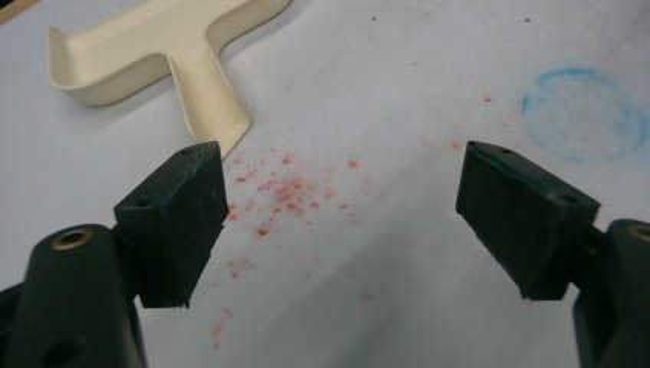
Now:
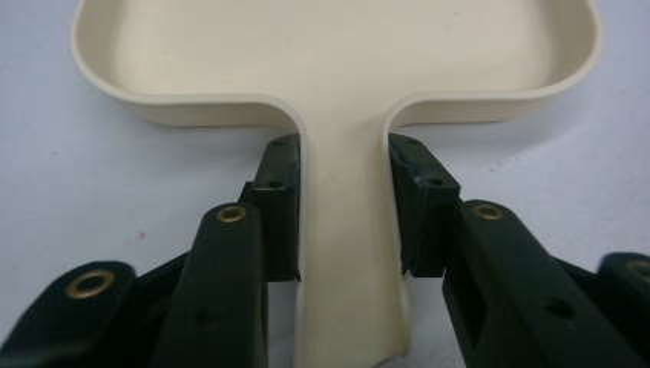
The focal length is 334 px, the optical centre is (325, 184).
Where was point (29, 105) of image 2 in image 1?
[41, 98]
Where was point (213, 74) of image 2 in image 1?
[129, 52]
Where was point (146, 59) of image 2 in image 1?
[95, 57]
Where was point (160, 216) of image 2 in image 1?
[109, 118]
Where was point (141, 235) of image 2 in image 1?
[101, 129]
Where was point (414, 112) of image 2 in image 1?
[221, 26]
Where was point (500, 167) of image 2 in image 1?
[275, 38]
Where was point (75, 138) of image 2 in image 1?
[65, 103]
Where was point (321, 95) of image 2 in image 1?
[183, 41]
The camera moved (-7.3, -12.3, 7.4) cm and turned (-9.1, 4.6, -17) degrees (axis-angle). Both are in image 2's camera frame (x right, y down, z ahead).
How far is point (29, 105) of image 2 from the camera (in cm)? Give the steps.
Same point in image 1: (41, 98)
Lens distortion: small
Corrected for the turn = (41, 98) rotated by (9.1, -4.6, 17) degrees = (19, -69)
Parallax in y = -69 - 105 = -174 px
Pixels from centre = -69 - 184 = -253 px
Depth = (focal length * move down - pixels from centre * move ahead) / parallax = (334 * (-12.3) - (-253) * 7.4) / (-174) = (-4108.2 - (-1872.2)) / (-174) = -2236 / (-174) = 12.9 cm
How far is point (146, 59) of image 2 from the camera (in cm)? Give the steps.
Same point in image 1: (95, 57)
Lens distortion: small
Corrected for the turn = (95, 57) rotated by (9.1, -4.6, 17) degrees = (92, -97)
Parallax in y = -97 - 59 = -156 px
Pixels from centre = -97 - 184 = -281 px
Depth = (focal length * move down - pixels from centre * move ahead) / parallax = (334 * (-12.3) - (-281) * 7.4) / (-156) = (-4108.2 - (-2079.4)) / (-156) = -2028.8 / (-156) = 13.0 cm
